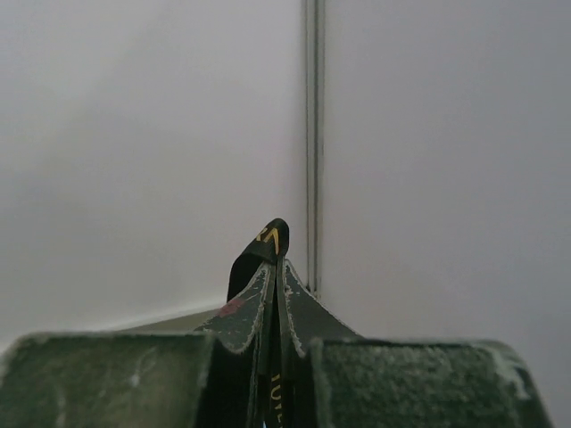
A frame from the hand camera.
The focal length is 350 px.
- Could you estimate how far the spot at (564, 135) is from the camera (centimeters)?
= 30.5
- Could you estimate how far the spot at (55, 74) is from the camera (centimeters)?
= 60.1
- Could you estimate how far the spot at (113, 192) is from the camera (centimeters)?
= 71.4
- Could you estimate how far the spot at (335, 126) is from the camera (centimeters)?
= 69.4
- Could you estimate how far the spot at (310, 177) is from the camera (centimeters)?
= 81.0
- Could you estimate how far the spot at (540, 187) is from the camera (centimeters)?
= 32.9
